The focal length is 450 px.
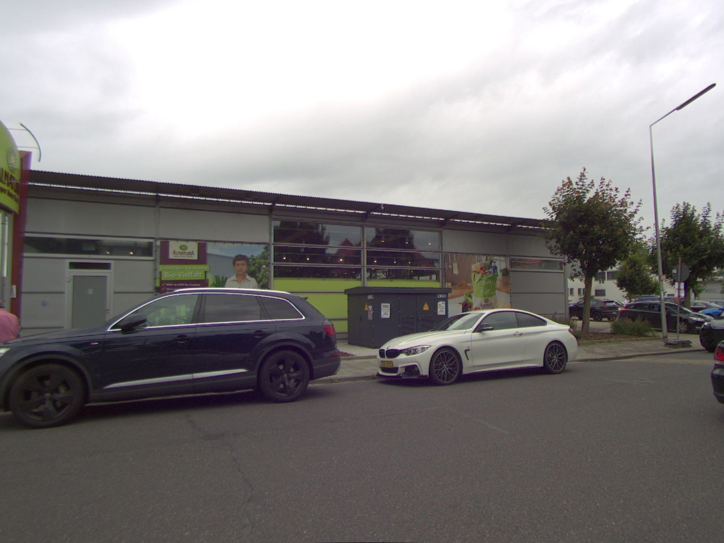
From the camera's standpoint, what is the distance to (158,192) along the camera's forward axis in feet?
47.9

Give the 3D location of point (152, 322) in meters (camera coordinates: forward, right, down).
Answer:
(6.31, -2.94, 0.69)

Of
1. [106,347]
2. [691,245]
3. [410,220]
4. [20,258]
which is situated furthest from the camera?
[691,245]

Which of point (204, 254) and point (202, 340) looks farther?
point (204, 254)

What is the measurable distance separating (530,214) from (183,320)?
1718 cm

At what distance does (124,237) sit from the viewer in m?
14.4

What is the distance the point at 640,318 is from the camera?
18.2m

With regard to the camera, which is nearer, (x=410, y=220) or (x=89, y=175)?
(x=89, y=175)

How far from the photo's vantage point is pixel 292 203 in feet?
54.0

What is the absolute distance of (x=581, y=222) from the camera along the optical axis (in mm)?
17714

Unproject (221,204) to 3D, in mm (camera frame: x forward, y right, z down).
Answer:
(15675, -4893, -2253)

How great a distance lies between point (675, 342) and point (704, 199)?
43.6 feet

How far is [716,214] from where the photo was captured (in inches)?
901

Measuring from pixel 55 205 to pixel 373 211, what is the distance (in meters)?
10.6

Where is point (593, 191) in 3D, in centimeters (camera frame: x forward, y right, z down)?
(1737, 908, -301)

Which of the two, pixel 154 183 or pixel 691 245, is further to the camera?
pixel 691 245

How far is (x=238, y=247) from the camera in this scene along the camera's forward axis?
1573cm

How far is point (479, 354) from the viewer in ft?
27.9

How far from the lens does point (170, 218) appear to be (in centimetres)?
1497

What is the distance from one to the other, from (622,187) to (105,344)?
18878mm

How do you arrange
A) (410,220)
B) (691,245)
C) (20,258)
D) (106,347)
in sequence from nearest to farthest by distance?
(106,347)
(20,258)
(410,220)
(691,245)

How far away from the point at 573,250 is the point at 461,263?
461cm

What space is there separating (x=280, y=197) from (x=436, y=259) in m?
7.26
